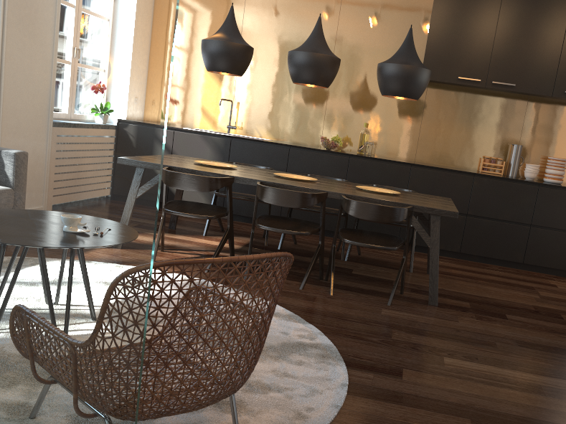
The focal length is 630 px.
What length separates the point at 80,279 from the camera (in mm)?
983

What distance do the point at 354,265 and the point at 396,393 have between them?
2.65 meters

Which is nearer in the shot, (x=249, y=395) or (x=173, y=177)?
(x=249, y=395)

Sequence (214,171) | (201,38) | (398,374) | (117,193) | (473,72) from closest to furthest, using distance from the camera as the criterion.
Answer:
(117,193), (398,374), (214,171), (473,72), (201,38)

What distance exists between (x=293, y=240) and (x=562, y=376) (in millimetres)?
3068

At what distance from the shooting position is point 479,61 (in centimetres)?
632

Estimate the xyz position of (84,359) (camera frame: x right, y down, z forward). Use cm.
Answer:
(-31, 23, 100)

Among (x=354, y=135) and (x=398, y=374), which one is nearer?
(x=398, y=374)

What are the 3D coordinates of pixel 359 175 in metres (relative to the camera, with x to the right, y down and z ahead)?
(0.78, -0.37, 6.47)

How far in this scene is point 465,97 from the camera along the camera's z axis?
684 centimetres

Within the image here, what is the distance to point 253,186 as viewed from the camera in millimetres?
6718

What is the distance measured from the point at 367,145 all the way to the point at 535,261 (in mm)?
2103

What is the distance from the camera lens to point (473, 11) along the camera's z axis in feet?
20.6

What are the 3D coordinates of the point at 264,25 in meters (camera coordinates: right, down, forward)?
(-0.20, -2.08, 7.22)

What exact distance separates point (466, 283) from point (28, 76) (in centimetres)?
480

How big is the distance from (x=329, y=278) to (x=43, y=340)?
3873 mm

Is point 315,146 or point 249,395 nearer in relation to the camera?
point 249,395

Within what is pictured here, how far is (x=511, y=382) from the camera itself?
10.1ft

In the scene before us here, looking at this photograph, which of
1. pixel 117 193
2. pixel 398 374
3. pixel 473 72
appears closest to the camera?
pixel 117 193

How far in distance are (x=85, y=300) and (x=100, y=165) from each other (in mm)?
210

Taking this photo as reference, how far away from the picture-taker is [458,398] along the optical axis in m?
2.80

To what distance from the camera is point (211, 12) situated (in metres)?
7.33

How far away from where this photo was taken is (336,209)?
19.1ft
